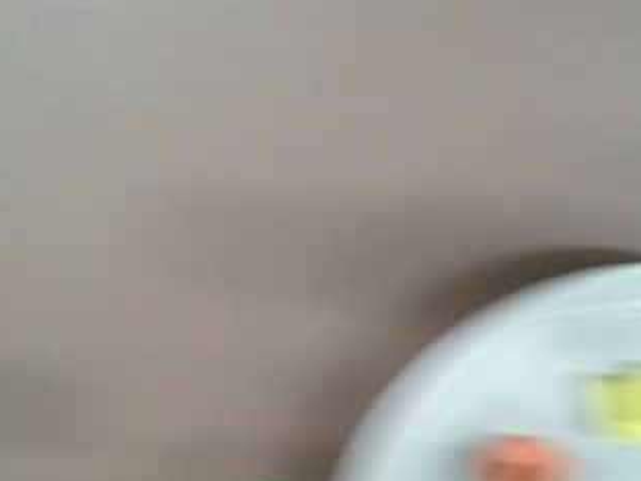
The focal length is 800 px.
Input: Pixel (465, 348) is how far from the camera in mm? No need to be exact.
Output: Around 231 mm
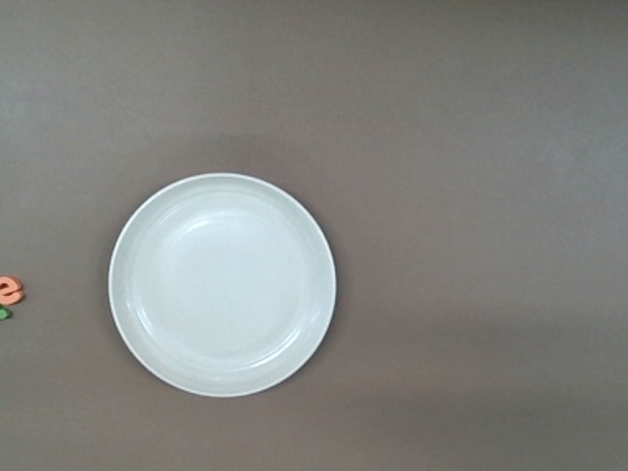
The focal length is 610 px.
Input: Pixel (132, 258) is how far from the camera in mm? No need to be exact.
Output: Around 528 mm
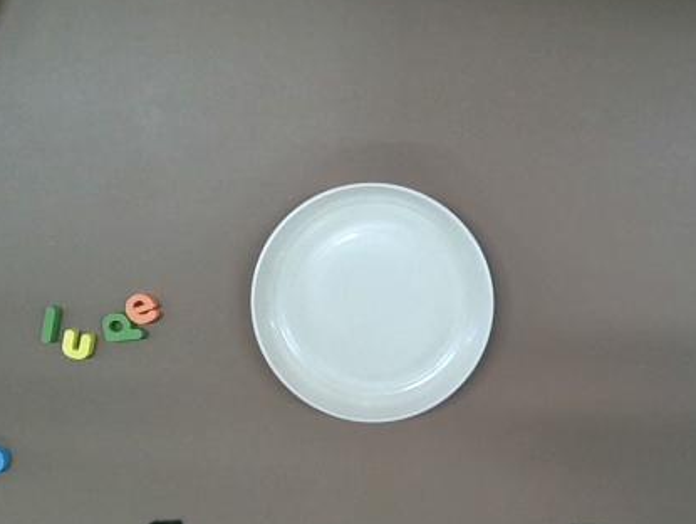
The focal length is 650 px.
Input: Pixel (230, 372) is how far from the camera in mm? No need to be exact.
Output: Around 578 mm
